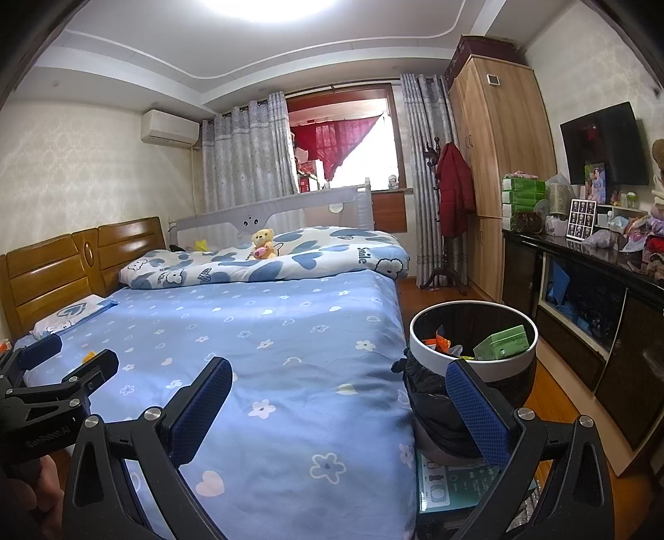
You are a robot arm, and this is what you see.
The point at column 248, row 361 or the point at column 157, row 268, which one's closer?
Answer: The point at column 248, row 361
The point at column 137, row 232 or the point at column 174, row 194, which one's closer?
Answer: The point at column 137, row 232
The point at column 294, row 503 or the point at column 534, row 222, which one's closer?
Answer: The point at column 294, row 503
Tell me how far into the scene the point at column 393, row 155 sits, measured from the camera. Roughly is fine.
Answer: 2.3m
